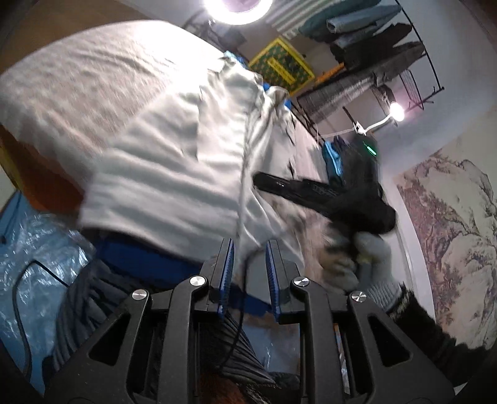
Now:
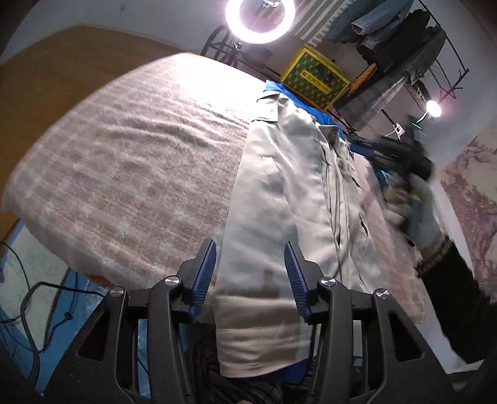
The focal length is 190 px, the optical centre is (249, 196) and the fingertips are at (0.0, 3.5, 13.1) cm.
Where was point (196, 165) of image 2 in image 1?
[135, 81]
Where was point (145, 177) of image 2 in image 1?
[93, 80]
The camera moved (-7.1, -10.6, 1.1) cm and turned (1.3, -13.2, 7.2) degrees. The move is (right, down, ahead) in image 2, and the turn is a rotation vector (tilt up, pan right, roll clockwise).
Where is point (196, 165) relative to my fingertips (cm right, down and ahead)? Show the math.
In image 1: (135, 81)
Lens distortion: too large to triangulate
Depth by eye: about 23.3 cm
Right of the camera: about -6.7 cm
Down from the camera: about -4.0 cm
From the fingertips = (right, down, depth) - fingertips = (-6.7, -4.0, 23.3) - (0.0, 3.5, 13.1) = (-6.7, -7.5, 10.2) cm
Would the fingertips close on that exact spot? no
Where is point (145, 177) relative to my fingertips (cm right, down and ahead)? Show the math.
In image 1: (93, 80)
Lens distortion: too large to triangulate
Depth by eye: about 19.1 cm
Right of the camera: about -11.8 cm
Down from the camera: about -2.2 cm
From the fingertips = (right, down, depth) - fingertips = (-11.8, -2.2, 19.1) - (0.0, 3.5, 13.1) = (-11.8, -5.7, 6.0) cm
Would the fingertips close on that exact spot? no
